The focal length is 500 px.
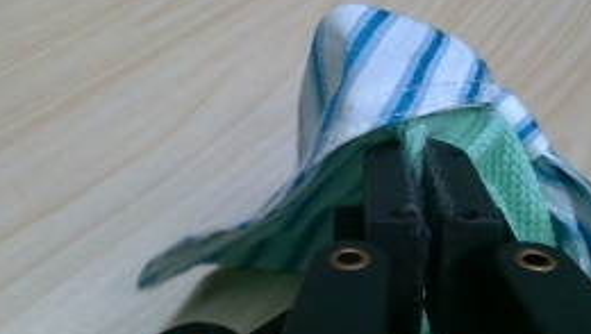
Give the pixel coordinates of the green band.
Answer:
(478, 144)

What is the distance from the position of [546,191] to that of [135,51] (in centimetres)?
18.2

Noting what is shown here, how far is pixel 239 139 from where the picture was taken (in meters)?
0.21

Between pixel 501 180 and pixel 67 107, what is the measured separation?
172 mm

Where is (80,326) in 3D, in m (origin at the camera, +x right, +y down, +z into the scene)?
(-0.067, 0.050, 0.168)

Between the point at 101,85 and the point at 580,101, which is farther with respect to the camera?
the point at 580,101

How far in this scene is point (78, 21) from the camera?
0.23 m

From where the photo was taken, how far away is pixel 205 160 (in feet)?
0.67

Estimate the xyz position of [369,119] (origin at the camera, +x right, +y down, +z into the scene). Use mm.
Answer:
(15, -10, 100)

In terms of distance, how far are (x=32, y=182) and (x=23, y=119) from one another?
30 millimetres

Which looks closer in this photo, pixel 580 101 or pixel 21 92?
pixel 21 92

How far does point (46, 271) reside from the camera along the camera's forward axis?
176 millimetres

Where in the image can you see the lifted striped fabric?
(387, 67)

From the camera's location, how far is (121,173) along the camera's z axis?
197 mm

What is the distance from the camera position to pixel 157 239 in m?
0.18

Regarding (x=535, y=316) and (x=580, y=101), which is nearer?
(x=535, y=316)

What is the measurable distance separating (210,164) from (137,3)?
0.10 meters

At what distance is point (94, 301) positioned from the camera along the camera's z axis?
172 millimetres

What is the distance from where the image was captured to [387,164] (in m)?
0.09
